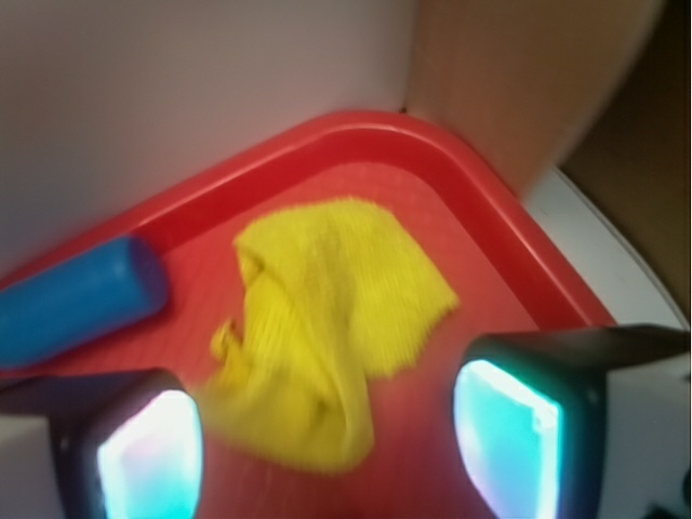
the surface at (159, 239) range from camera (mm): 157
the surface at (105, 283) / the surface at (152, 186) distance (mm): 50
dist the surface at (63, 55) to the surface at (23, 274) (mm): 103
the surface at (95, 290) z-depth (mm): 128
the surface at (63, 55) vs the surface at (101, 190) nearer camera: surface at (63, 55)
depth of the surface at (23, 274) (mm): 153
